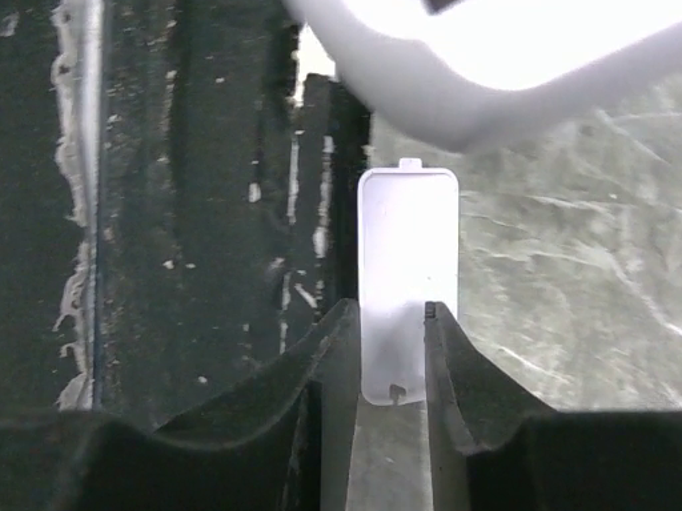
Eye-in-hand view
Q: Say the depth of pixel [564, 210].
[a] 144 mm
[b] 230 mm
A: a
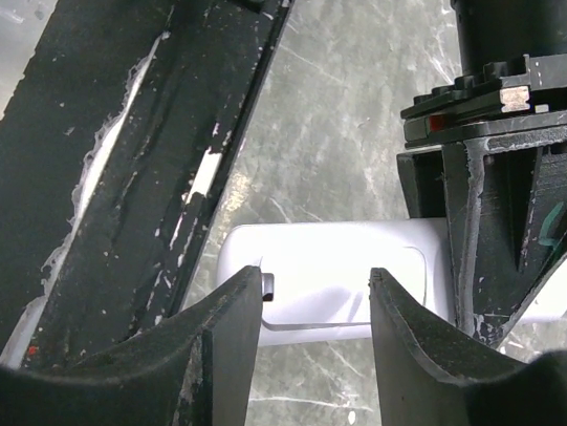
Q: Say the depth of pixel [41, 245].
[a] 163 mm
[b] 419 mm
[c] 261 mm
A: c
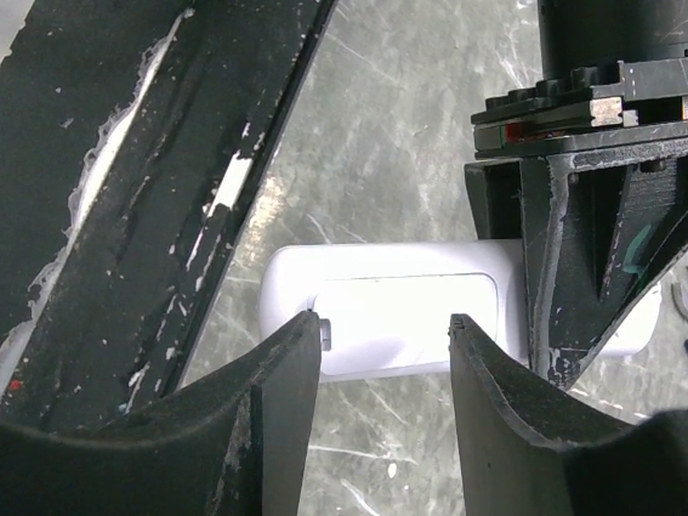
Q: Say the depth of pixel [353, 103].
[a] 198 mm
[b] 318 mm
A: b
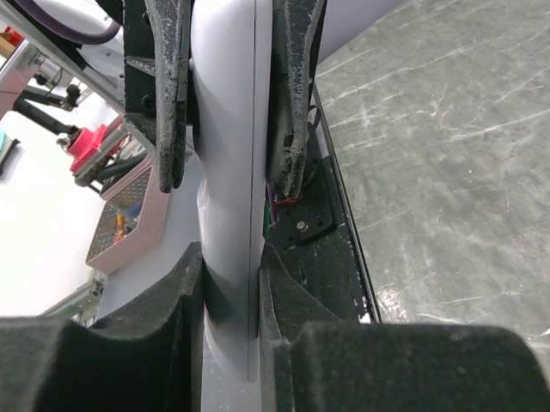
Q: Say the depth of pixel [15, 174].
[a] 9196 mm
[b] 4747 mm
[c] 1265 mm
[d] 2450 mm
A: d
